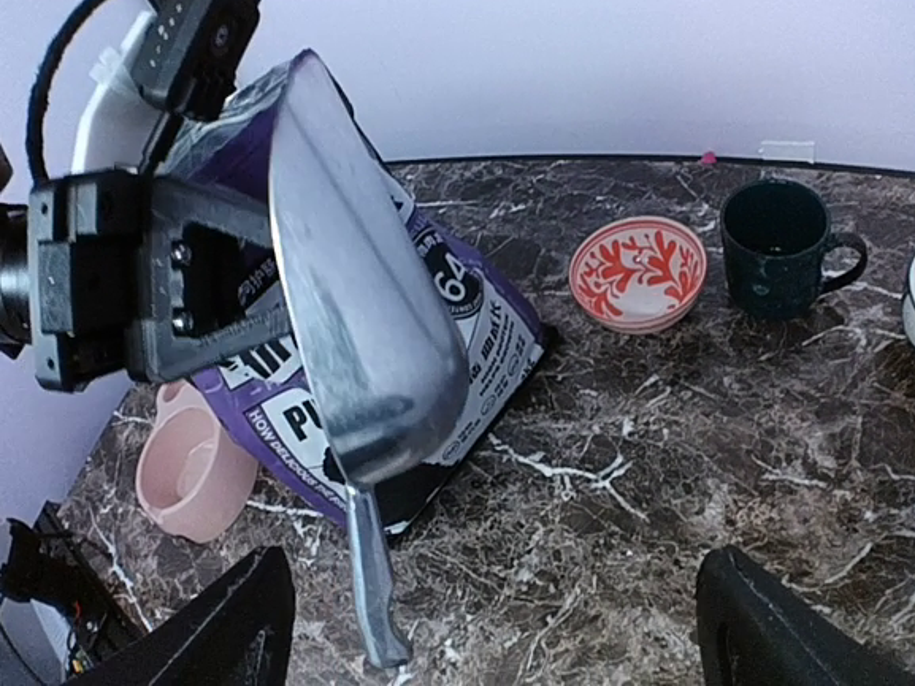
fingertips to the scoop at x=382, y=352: 2.2 in
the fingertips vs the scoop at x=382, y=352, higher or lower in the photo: lower
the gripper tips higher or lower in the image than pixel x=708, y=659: higher
